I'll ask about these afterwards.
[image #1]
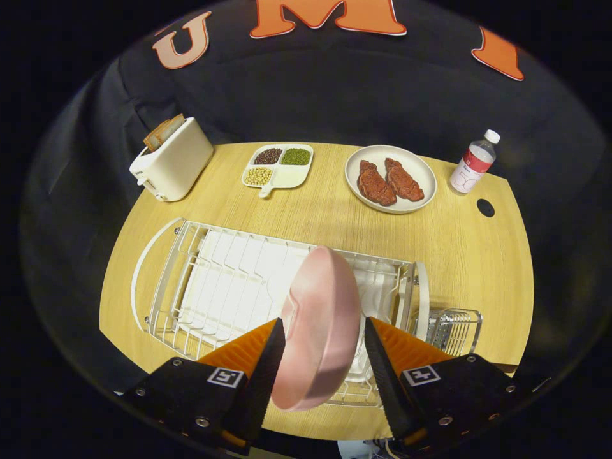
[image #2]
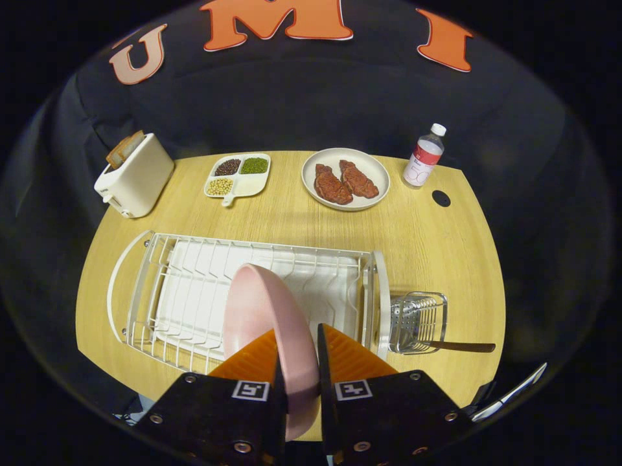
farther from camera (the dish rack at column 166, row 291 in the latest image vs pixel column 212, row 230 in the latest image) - Pixel column 212, row 230 in the latest image
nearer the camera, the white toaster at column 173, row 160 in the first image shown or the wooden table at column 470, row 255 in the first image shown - The wooden table
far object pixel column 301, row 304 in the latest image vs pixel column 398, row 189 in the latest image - Pixel column 398, row 189 in the latest image
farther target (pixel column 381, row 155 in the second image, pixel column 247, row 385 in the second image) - Pixel column 381, row 155 in the second image
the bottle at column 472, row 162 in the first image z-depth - 277mm
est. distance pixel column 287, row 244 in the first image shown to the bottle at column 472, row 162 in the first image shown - 387mm
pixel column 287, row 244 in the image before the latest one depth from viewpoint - 345mm
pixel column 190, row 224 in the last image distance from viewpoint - 409mm
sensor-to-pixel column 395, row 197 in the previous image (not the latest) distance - 361mm
